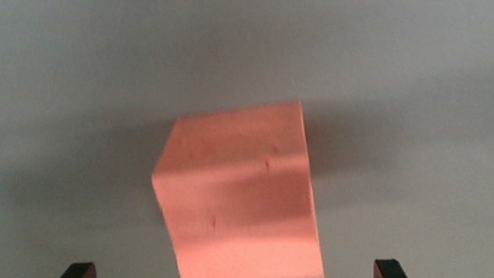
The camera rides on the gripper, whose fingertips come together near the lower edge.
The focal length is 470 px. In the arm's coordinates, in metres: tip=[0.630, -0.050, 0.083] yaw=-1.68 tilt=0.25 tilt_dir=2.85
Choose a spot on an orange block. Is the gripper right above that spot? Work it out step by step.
Orange block: pixel (242, 199)
Where the gripper would land: (244, 216)
Error right in the picture ≈ 0.000 m
Error up in the picture ≈ 0.008 m
Picture right, in the arm's axes = (cos(yaw), sin(yaw)) = (cos(-1.68), sin(-1.68)) = (-0.109, -0.994)
Picture up, in the arm's axes = (-sin(yaw), cos(yaw)) = (0.994, -0.109)
Move = error right × picture right + error up × picture up = 0.000 × (-0.109, -0.994) + 0.008 × (0.994, -0.109) = (0.008, -0.001) m
New position = tip + move = (0.630, -0.050) + (0.008, -0.001) = (0.638, -0.051) m
Length of the move = √(0.008² + (-0.001)²) = 0.008 m
Lined up (within 0.02 m)? 0.008 < 0.02, so yes
